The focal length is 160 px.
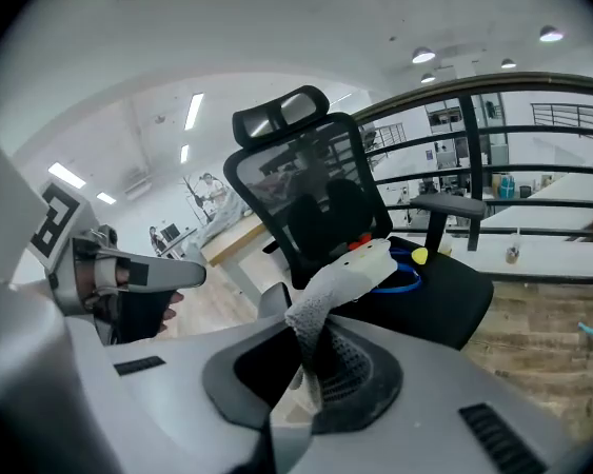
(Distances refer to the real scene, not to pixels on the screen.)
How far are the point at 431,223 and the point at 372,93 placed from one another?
207.73 inches

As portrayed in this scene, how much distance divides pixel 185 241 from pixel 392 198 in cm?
393.2

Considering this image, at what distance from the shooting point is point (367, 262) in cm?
44.1

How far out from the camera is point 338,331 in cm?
7.6

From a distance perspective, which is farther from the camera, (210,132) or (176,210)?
(176,210)

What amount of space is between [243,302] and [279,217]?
1.284 m

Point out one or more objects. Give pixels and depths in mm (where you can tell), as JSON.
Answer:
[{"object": "cloth", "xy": [340, 280]}, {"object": "armrest", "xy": [450, 206], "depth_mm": 327}, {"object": "chair", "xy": [309, 195], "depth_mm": 546}]

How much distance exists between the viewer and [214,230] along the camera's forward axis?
78.3cm

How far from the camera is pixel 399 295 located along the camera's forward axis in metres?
0.400

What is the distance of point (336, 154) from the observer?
53.8cm

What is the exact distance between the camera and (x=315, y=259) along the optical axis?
1.900 feet

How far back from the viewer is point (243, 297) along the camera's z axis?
61.77 inches

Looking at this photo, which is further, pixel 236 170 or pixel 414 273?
pixel 236 170

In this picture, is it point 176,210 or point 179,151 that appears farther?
point 176,210

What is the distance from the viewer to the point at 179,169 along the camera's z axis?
397.2 centimetres

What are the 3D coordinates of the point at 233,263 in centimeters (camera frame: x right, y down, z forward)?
(-21.3, 9.0, 51.9)

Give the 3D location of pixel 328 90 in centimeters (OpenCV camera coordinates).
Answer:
(83.7, -428.9, 360.4)

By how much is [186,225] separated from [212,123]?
289.7 cm
